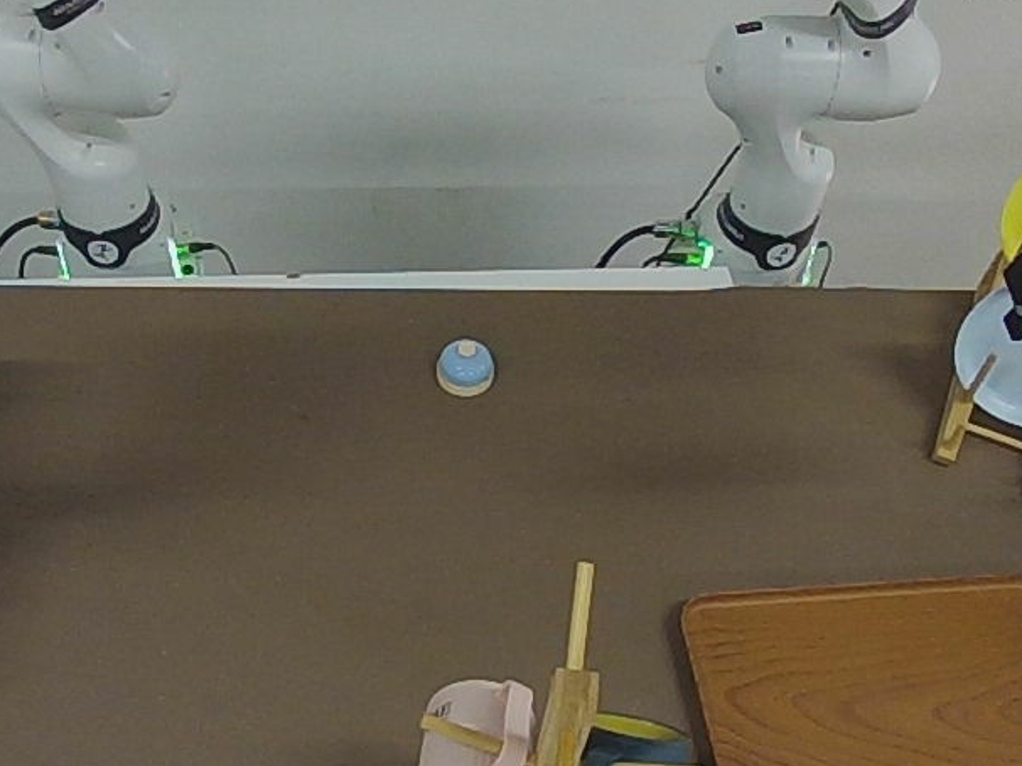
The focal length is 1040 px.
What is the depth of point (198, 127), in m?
1.765
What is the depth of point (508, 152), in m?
1.844
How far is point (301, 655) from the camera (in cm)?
96.3
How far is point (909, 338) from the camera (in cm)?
120.8
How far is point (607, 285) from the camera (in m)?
1.257
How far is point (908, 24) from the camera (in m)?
1.071
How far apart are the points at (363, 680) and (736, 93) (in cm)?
74.8
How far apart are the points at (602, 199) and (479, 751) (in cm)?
146.4
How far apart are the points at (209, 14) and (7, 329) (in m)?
0.703
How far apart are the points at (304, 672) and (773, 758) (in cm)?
42.3
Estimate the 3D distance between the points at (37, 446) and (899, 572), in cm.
89.0
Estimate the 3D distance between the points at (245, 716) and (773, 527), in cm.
55.2
